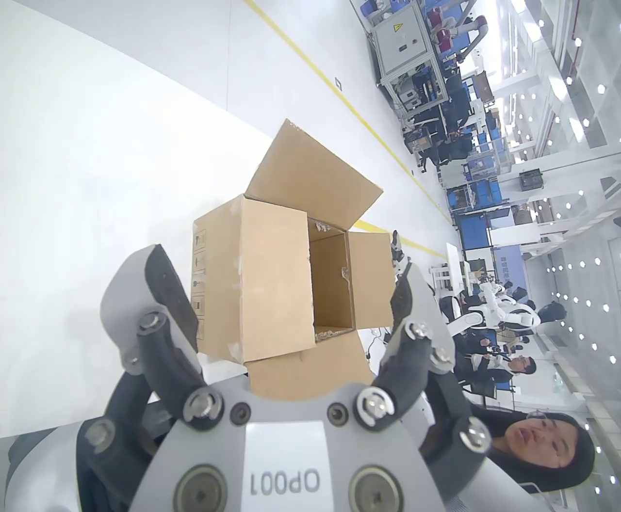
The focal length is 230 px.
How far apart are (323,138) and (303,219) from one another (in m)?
2.068

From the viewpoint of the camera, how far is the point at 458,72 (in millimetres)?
3939

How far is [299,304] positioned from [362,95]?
3.727 metres

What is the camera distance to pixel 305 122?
78.15 inches

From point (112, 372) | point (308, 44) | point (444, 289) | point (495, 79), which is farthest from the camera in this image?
point (495, 79)

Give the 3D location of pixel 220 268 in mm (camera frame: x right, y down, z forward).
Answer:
(-114, 25, 353)

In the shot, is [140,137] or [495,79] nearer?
[140,137]

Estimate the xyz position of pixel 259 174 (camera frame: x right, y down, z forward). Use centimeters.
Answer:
(-5.0, -11.0, 32.6)

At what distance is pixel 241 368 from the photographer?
0.470 metres

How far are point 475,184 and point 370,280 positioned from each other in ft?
27.858

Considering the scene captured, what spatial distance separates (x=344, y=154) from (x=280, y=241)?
2.424 meters

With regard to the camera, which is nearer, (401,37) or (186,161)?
(186,161)

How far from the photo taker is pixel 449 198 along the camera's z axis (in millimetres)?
7124

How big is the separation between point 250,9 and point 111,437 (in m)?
2.483

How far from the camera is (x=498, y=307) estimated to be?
8.284ft

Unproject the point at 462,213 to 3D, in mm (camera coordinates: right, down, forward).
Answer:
(5108, -1203, 6921)

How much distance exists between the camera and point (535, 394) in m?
4.753

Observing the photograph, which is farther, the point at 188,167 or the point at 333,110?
the point at 333,110

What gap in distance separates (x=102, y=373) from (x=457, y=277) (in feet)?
11.573

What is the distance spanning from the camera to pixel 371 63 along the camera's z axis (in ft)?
12.358

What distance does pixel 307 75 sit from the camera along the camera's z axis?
7.016 feet

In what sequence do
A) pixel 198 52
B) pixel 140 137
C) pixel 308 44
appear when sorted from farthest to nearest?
pixel 308 44, pixel 198 52, pixel 140 137

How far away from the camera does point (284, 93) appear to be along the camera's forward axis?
1818 mm
